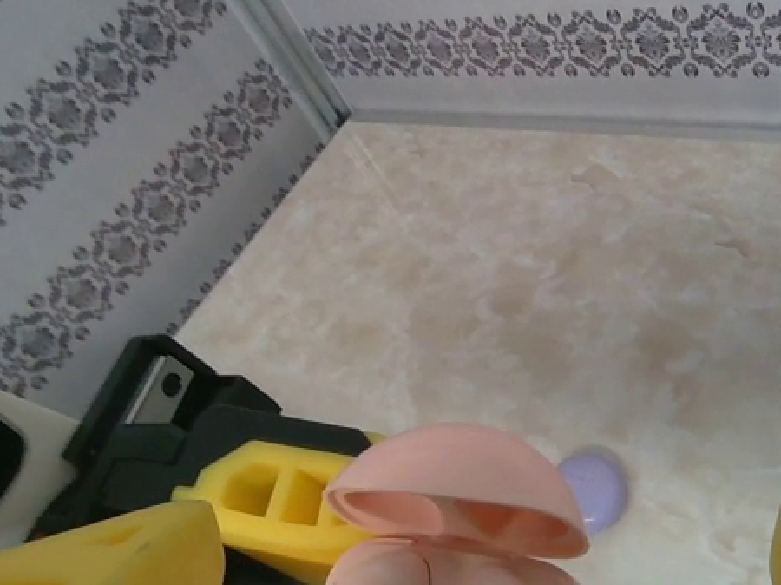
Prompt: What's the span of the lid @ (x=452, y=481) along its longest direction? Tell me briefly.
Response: The estimated length of the lid @ (x=452, y=481) is 4.0 cm.

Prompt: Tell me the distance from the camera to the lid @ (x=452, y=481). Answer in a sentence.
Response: Judging by eye, the lid @ (x=452, y=481) is 11.0 cm from the camera.

